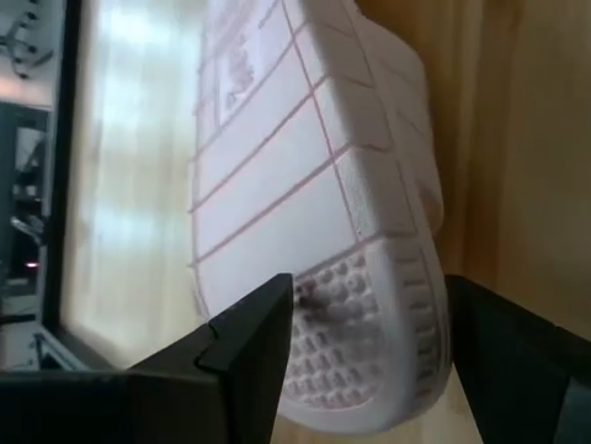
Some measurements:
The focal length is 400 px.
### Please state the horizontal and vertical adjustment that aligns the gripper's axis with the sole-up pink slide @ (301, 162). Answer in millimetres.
left 21 mm, up 33 mm

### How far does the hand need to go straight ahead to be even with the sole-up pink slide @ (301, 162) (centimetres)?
2.0 cm

